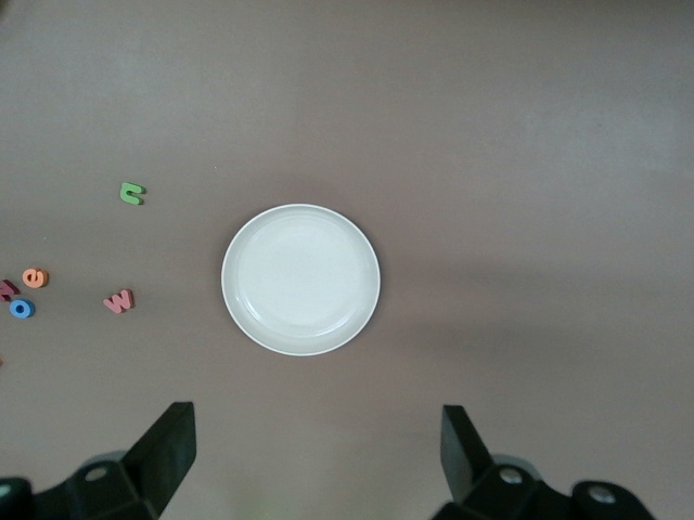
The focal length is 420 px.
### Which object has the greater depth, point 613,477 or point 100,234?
Point 613,477 is further.

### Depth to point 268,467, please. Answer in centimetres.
Looks like 61.2 centimeters.

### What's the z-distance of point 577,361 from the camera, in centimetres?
Around 58.3 centimeters.

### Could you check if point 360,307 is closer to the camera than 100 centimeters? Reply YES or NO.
YES.

